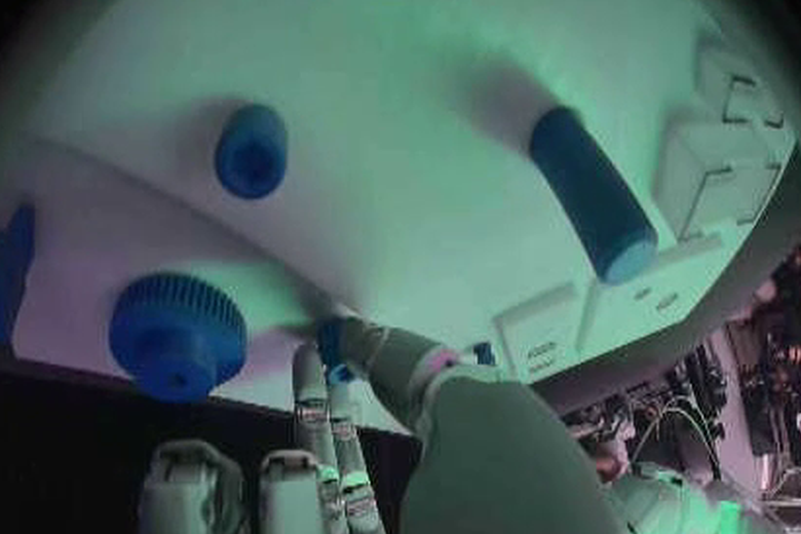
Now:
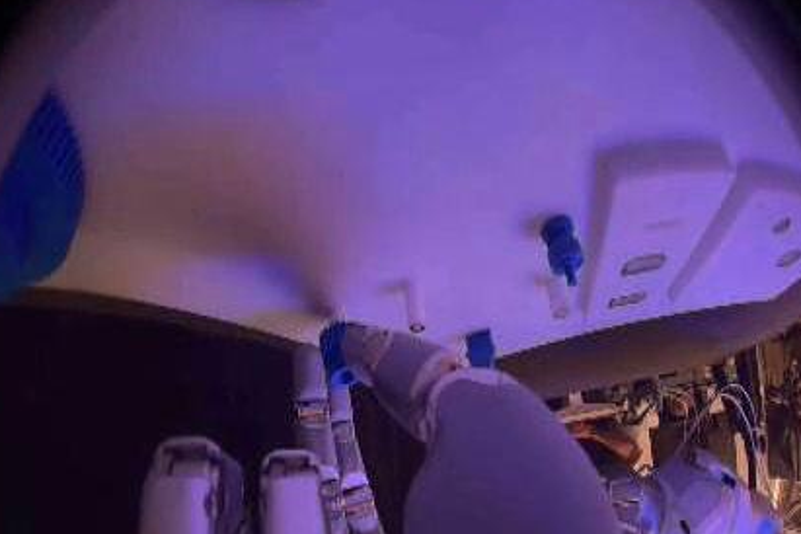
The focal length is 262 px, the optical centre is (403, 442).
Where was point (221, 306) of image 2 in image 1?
[286, 404]
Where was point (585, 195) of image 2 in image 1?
[492, 330]
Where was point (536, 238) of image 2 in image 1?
[470, 352]
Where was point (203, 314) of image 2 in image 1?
[273, 408]
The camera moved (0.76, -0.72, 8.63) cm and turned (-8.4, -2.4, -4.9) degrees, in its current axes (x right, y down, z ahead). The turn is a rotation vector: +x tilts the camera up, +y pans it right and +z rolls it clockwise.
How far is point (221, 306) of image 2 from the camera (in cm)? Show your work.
Match in image 1: (286, 404)
Lens distortion: too large to triangulate
Depth by eye: about 9.9 cm
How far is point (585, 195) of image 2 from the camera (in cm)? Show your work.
Match in image 1: (492, 330)
Lens distortion: too large to triangulate
Depth by eye: about 6.3 cm
